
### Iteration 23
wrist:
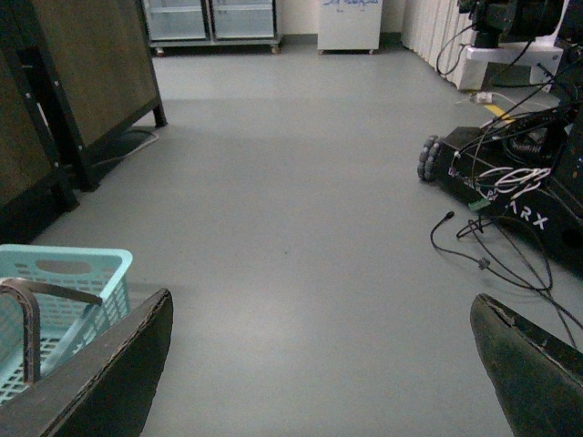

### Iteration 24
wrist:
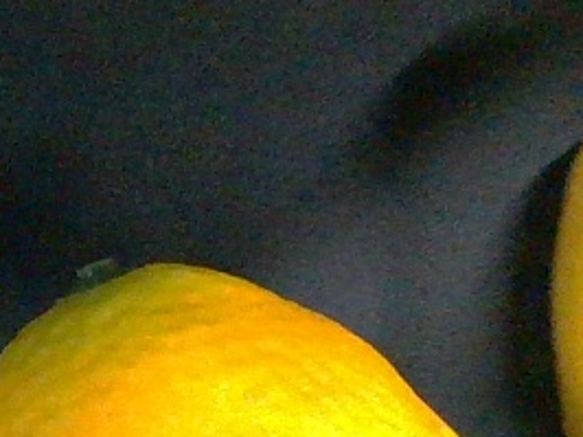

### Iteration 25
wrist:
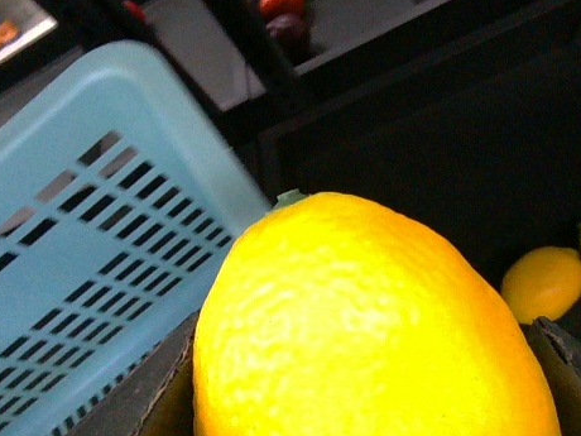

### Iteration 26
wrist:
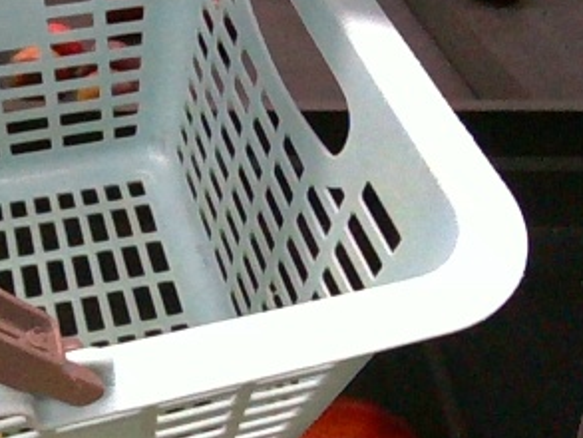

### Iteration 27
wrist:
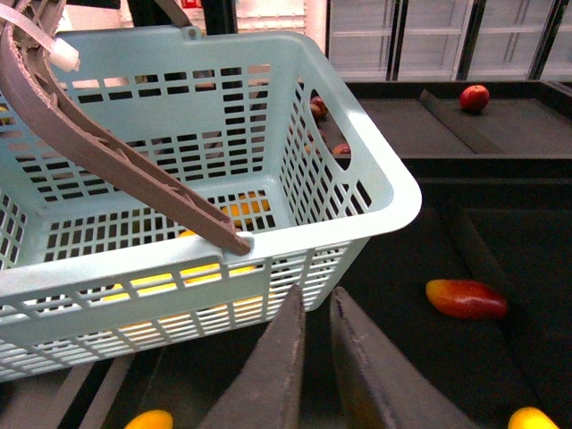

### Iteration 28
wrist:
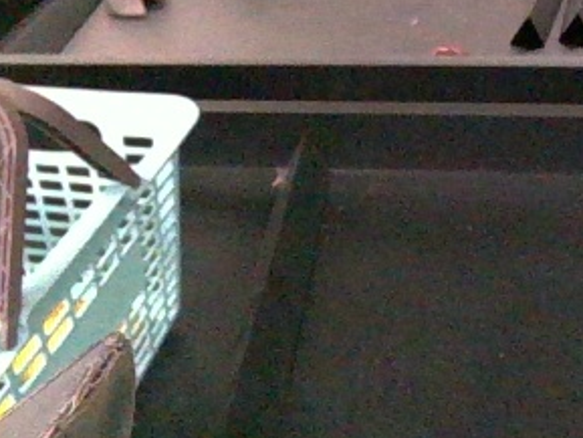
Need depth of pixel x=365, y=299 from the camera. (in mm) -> Approx. 710 mm
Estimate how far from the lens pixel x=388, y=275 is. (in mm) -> Approx. 735 mm
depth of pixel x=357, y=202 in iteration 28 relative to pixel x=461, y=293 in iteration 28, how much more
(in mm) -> Approx. 123 mm
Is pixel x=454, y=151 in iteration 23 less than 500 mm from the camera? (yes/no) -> No
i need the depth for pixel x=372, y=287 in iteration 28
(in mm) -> Approx. 724 mm
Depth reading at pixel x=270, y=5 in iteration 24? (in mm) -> Approx. 140 mm
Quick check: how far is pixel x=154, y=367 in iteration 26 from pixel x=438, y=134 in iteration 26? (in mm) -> Approx. 114 mm
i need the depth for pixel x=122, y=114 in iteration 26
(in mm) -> Approx. 458 mm
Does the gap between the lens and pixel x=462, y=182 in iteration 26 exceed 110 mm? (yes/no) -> Yes
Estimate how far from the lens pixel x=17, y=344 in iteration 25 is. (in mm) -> Approx. 356 mm
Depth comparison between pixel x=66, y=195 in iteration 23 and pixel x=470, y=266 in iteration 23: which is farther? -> Pixel x=66, y=195 in iteration 23
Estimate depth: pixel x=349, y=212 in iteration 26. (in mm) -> Approx. 280 mm
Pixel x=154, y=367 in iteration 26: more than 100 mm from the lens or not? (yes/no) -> Yes
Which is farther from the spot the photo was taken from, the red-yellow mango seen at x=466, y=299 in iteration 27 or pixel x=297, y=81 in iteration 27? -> The red-yellow mango seen at x=466, y=299 in iteration 27
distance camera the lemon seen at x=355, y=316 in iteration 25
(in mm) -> Approx. 70 mm
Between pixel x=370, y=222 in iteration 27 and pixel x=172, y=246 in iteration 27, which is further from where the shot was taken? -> Pixel x=370, y=222 in iteration 27
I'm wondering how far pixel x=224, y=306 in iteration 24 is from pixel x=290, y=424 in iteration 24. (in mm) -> Approx. 15 mm
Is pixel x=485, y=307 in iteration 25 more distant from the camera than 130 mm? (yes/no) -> No
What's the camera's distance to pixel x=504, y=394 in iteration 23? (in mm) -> Approx. 86 mm
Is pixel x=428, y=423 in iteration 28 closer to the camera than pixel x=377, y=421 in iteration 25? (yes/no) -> No
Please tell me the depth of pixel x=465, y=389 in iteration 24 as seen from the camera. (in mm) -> Approx. 136 mm
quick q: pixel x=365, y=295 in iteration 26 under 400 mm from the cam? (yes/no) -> Yes
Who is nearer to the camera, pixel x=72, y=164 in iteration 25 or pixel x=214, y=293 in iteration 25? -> Pixel x=214, y=293 in iteration 25
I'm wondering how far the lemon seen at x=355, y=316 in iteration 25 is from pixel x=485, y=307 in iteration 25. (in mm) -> Approx. 22 mm
